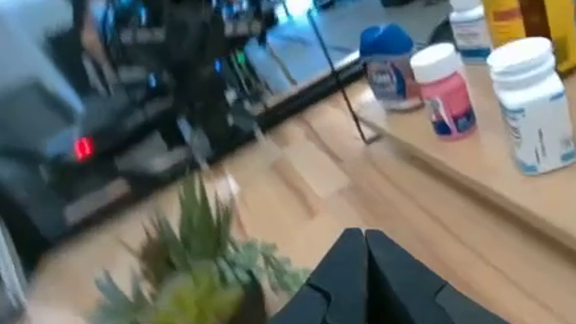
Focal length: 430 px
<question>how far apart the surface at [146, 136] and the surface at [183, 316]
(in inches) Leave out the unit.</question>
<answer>37.2</answer>
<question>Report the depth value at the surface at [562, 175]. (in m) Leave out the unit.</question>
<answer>0.276</answer>
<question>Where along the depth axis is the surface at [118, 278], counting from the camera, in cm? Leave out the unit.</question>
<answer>56.3</answer>
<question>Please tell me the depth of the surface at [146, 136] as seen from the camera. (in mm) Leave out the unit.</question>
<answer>1171</answer>
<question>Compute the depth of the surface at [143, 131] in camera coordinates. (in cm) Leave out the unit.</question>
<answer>115.7</answer>
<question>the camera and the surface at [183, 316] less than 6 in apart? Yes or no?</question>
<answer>no</answer>
